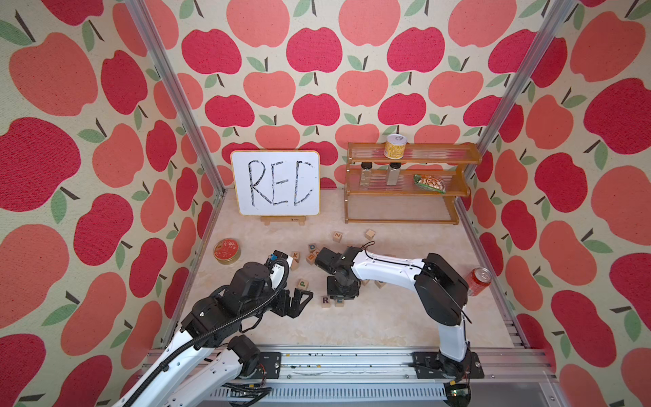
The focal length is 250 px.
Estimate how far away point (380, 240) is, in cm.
105.2
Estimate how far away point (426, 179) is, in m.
0.97
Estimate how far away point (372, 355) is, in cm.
78.7
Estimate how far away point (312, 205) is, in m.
1.04
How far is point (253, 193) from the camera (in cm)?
102.3
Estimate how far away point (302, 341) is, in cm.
79.9
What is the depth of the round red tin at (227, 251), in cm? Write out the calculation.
Real span ≈ 10.2 cm
Edges: (214, 256), (240, 246)
Span in the image = √((240 - 214)² + (256 - 246)²) = 28 px
Depth = focal length × real span / span in the image = 250 × 10.2 / 28 = 91.1 cm
